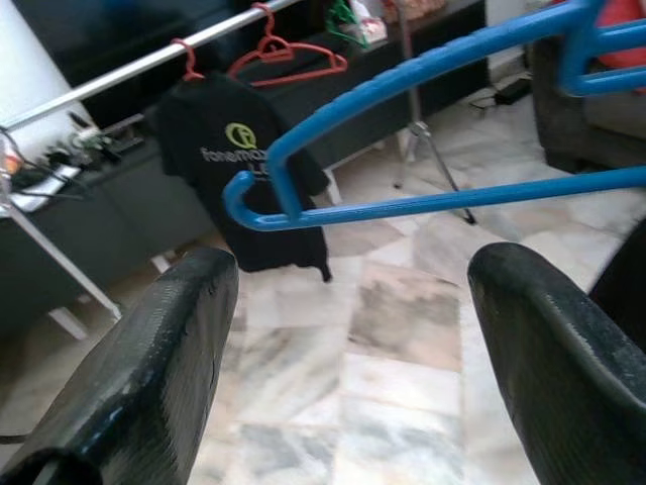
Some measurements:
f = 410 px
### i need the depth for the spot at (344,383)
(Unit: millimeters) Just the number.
1042

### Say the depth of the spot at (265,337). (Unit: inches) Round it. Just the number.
48

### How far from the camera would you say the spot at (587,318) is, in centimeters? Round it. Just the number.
7

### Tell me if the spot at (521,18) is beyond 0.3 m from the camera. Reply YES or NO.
NO

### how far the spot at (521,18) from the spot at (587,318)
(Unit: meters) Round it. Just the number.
0.08

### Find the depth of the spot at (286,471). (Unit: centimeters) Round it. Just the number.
92

